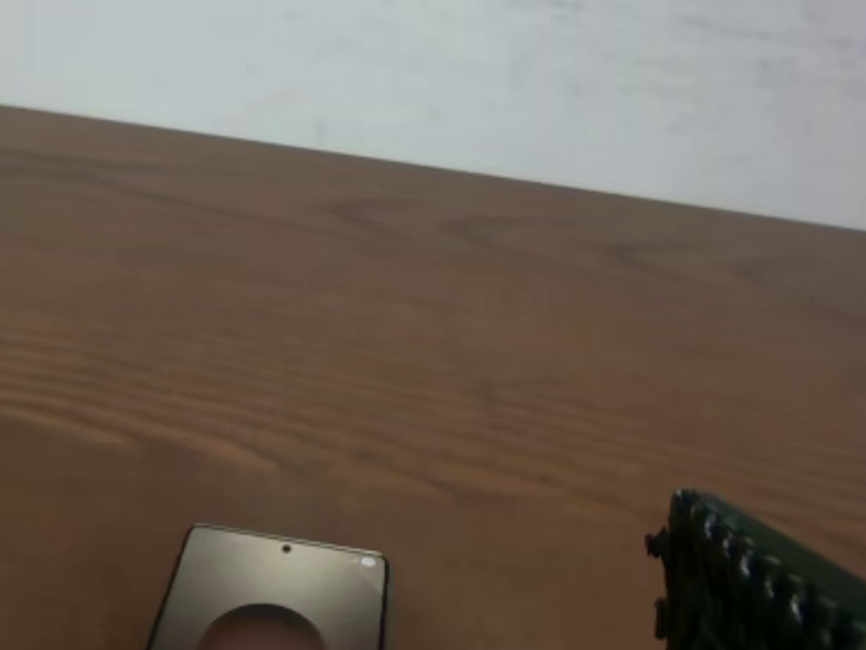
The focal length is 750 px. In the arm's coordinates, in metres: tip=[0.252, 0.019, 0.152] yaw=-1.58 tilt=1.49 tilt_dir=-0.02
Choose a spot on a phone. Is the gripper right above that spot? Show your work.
Phone: pixel (270, 600)
Going straight down, the gripper lands: below the picture
Offset right in the picture ≈ 0.000 m
Offset up in the picture ≈ 0.098 m
Picture right, in the arm's axes = (cos(yaw), sin(yaw)) = (cos(-1.58), sin(-1.58)) = (-0.009, -1.000)
Picture up, in the arm's axes = (-sin(yaw), cos(yaw)) = (1.000, -0.009)
Move = offset right × picture right + offset up × picture up = 0.000 × (-0.009, -1.000) + 0.098 × (1.000, -0.009) = (0.098, -0.001) m
Target = tip + move = (0.252, 0.019) + (0.098, -0.001) = (0.350, 0.018) m
Distance to move = √(0.098² + (-0.001)²) = 0.098 m
Lined up (within 0.02 m)? 0.098 ≥ 0.02, so no
